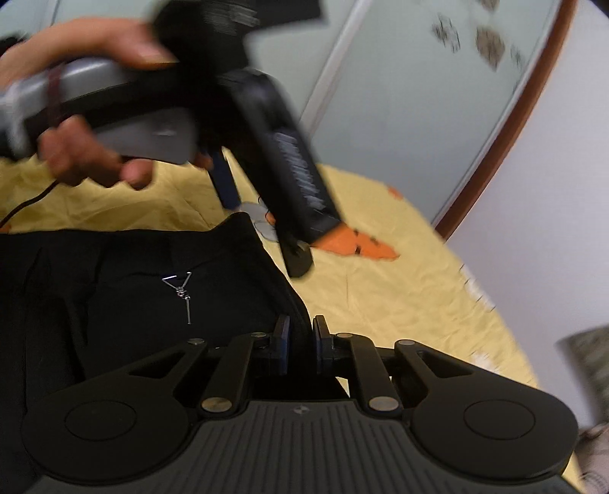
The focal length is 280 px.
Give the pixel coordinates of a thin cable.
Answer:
(24, 205)

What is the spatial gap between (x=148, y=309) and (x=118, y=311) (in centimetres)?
2.1

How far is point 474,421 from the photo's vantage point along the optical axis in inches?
1.72

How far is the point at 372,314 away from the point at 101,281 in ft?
0.789

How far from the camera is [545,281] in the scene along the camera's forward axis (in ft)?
2.612

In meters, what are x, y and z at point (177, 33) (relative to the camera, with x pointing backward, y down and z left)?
(-0.078, -0.086, 0.048)

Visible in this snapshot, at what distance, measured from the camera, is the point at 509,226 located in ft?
3.178

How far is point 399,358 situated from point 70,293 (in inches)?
7.47

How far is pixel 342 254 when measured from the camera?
32.8 cm

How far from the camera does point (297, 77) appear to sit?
61.7cm

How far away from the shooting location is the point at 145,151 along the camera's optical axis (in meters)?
0.116

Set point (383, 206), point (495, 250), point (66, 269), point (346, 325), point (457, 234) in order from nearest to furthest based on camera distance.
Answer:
point (66, 269) < point (346, 325) < point (383, 206) < point (495, 250) < point (457, 234)

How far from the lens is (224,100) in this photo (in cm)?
9.8

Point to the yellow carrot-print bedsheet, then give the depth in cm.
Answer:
(400, 304), 30.5 cm

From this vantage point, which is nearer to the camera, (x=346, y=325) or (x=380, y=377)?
(x=380, y=377)

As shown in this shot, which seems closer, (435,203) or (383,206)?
(383,206)

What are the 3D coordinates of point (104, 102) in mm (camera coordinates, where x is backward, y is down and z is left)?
(-84, -63, 81)

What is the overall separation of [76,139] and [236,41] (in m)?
0.076

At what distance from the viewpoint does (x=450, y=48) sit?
0.635 meters
